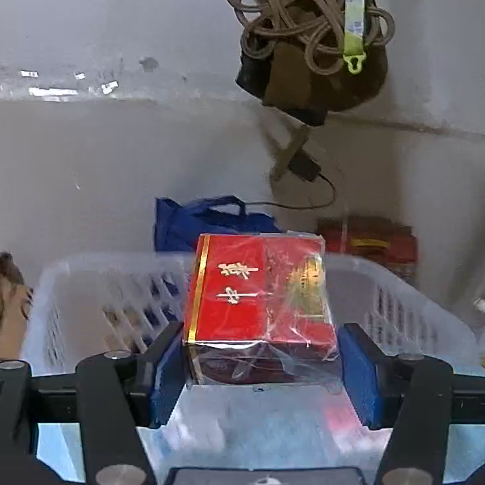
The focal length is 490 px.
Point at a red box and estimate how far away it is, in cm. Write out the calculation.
Position in the image: (257, 309)
Endpoints: (188, 308), (328, 308)
Span in pixels = 328 − 188 = 140 px
Real span ≈ 4.4 cm
Depth = focal length × real span ÷ span in pixels = 490 × 4.4 ÷ 140 = 15.4 cm
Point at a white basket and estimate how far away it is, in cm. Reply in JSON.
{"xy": [98, 301], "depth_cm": 36.8}
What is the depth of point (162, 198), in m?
1.039
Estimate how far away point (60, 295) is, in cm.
33.3
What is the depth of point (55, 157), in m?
0.962
